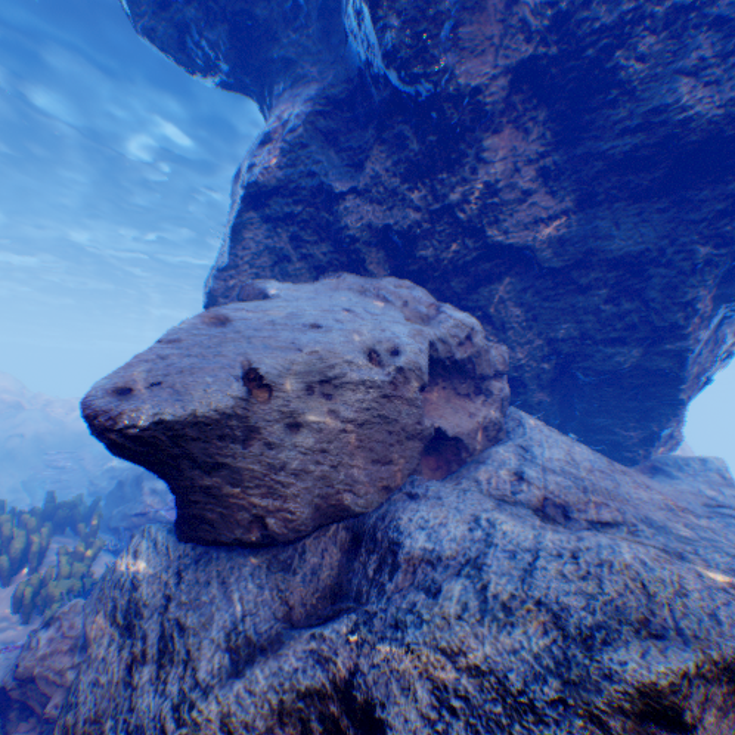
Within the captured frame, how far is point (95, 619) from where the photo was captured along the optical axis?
2.93 meters

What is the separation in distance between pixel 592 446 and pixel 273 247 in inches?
203

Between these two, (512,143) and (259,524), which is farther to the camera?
(512,143)

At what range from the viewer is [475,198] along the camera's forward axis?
5.09 m

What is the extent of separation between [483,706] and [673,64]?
17.2ft

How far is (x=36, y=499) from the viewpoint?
1577cm

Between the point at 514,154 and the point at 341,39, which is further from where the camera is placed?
the point at 341,39

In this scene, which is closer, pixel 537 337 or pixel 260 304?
pixel 260 304

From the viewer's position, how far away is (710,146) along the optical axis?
4426mm

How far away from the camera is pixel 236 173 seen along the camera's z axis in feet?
20.2

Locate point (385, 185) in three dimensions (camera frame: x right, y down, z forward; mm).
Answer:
(187, -1853, 5041)

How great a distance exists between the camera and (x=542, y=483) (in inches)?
151

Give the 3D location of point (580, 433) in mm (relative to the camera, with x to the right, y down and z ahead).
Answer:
(3044, 960, 6729)

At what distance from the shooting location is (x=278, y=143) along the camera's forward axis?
5359mm

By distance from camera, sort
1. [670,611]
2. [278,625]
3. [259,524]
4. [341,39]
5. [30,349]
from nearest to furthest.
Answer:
1. [670,611]
2. [278,625]
3. [259,524]
4. [341,39]
5. [30,349]

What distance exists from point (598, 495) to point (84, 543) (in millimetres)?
7294

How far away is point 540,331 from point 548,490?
8.63 ft

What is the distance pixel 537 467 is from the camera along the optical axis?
4.12m

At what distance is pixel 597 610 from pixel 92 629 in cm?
297

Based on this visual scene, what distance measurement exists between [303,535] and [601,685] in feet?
6.26

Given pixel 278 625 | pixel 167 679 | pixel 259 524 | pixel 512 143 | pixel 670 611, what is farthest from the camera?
pixel 512 143

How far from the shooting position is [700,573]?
2.42 metres

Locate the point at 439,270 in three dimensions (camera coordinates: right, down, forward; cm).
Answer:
(81, -107, 547)
